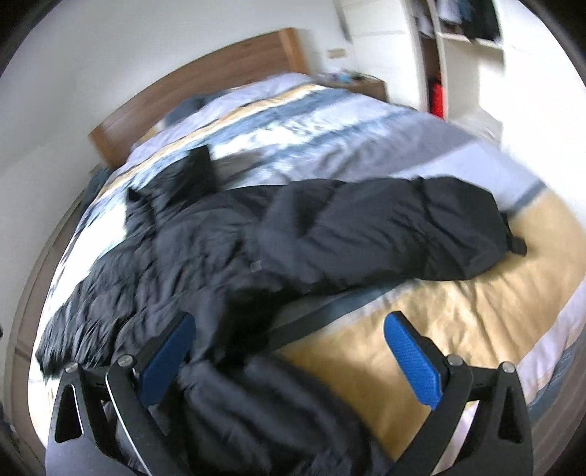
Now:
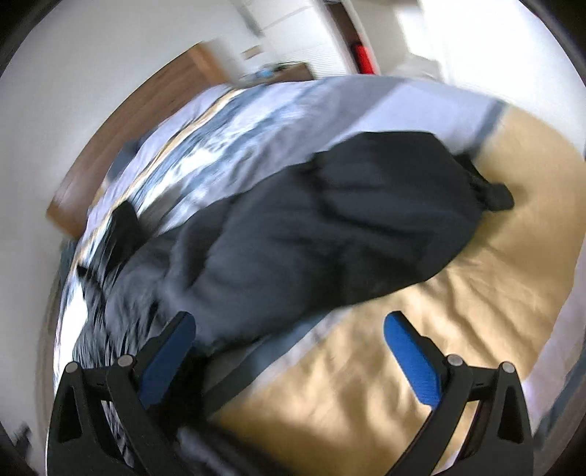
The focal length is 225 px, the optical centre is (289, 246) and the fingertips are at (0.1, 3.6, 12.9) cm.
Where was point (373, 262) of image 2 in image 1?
[443, 256]
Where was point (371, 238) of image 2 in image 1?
[446, 241]
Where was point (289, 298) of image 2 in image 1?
[396, 260]
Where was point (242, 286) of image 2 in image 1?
[364, 244]
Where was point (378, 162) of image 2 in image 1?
[459, 199]
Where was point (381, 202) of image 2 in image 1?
[457, 223]
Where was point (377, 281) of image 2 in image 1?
[441, 269]
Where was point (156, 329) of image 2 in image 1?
[240, 265]
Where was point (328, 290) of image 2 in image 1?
[417, 264]
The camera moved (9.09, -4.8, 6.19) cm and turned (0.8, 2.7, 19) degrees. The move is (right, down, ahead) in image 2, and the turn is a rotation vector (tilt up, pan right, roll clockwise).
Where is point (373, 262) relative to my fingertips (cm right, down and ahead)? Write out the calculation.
Same point in image 1: (443, 256)
Lens distortion: too large to triangulate
Estimated depth ≈ 13.7 cm
Right of the camera ≈ 5.4 cm
Down from the camera ≈ 1.0 cm
From the fingertips = (right, down, depth) − fingertips = (5.4, 1.0, 13.7) − (0.1, 3.6, 12.9) = (5.3, -2.6, 0.8) cm
Between the fingers? no
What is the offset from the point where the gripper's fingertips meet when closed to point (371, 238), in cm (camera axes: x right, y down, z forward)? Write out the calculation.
Same point in image 1: (446, 241)
Lens distortion: too large to triangulate
Estimated depth ≈ 13.6 cm
Right of the camera ≈ 5.2 cm
Down from the camera ≈ -0.5 cm
From the fingertips = (right, down, depth) − fingertips = (5.2, -0.5, 13.6) − (0.1, 3.6, 12.9) = (5.1, -4.1, 0.7) cm
Between the fingers? no
